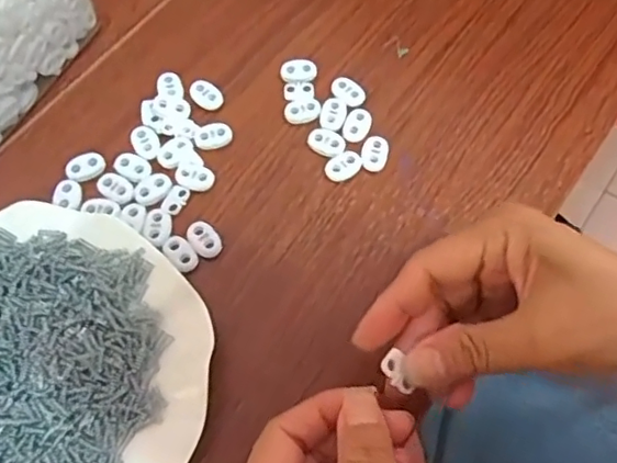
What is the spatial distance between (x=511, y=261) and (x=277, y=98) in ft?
0.640

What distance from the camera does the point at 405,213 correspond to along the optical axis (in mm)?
361

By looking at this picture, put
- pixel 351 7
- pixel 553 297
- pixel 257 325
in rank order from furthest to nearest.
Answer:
pixel 351 7 > pixel 257 325 > pixel 553 297

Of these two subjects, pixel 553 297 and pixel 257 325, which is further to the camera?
pixel 257 325

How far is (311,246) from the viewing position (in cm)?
35.3

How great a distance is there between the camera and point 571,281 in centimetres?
24.6

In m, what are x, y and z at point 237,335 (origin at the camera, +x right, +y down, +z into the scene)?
(-0.038, 0.056, 0.335)

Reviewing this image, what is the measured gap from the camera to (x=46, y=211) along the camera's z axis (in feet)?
1.097

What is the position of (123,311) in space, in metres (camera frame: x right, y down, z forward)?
(-0.094, 0.041, 0.317)

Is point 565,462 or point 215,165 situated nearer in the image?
point 215,165

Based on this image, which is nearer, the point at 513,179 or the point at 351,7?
the point at 513,179

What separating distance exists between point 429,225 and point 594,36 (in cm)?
18.3

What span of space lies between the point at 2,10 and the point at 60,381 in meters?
0.195

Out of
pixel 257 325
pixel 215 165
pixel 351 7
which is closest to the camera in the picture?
pixel 257 325

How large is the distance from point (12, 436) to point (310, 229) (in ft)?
0.598

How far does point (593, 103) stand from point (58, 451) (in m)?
0.363

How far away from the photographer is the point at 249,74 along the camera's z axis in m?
0.398

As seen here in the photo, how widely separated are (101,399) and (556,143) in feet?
0.976

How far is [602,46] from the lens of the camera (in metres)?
0.408

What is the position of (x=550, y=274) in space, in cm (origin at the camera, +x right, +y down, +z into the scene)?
(9.7, 1.7, 24.8)

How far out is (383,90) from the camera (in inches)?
15.50

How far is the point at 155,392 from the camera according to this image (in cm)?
30.4

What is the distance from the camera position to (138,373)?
0.307m
